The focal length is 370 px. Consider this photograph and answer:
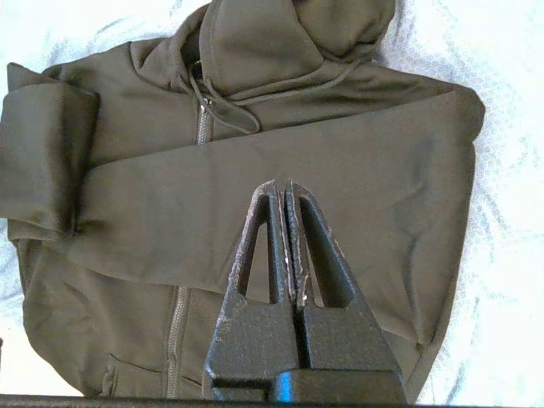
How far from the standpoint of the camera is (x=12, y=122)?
0.460 m

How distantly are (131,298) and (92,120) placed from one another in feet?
0.784

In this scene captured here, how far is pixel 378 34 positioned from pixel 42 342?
0.590m

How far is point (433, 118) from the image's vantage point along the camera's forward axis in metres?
0.333

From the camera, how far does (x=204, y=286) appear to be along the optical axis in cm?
41.4

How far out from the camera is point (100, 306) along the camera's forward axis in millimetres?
462

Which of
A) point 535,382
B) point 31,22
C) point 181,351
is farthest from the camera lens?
point 31,22

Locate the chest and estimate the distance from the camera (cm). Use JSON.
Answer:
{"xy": [334, 103], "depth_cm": 38.7}

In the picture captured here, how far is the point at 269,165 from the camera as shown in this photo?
396 mm

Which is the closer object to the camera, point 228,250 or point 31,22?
point 228,250

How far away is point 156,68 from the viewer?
422mm

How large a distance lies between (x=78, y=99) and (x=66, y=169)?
91 mm

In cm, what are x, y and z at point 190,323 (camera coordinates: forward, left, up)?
(43.2, 9.8, -14.3)

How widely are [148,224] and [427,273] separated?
0.313 meters

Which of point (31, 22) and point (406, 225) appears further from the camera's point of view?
point (31, 22)

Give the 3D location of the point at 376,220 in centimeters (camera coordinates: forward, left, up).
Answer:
(36.7, -10.3, -1.6)

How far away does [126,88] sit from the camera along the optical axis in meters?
0.454

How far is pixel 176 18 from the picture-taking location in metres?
0.479
